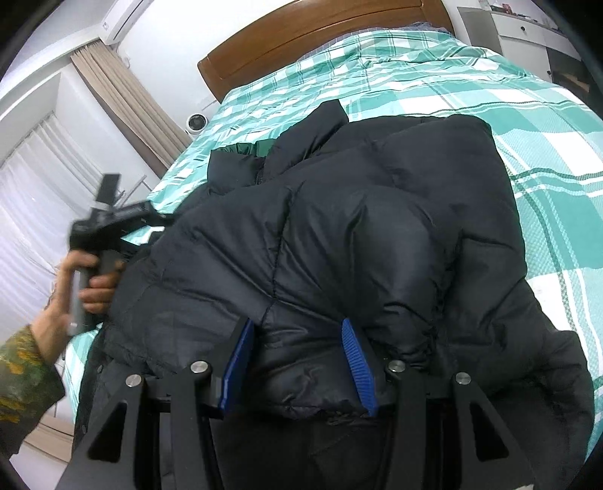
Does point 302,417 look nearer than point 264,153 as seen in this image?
Yes

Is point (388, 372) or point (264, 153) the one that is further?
point (264, 153)

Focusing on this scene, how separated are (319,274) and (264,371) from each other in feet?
0.18

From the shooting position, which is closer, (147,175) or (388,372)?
(388,372)

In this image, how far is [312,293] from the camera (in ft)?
0.37

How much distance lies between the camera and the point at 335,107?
256 millimetres

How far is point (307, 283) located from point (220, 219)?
0.240 feet

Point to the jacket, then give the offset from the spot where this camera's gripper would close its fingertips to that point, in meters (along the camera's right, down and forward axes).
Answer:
(376,234), offset (0.034, -0.048, -0.029)

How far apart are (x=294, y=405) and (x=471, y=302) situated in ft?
0.30

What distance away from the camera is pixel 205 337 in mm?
118

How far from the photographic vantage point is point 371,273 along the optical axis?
0.10 metres

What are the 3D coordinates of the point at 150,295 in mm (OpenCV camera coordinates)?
(-112, 26, 150)

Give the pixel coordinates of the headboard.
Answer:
(308, 42)

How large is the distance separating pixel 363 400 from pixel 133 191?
237.5 cm

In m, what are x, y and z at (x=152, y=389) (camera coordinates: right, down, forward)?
(-0.052, 0.046, 0.062)

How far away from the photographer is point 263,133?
50.3 cm

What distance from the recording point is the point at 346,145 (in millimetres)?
205

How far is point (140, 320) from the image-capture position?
0.14m

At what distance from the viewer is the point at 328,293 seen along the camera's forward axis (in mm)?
111

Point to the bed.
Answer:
(490, 93)
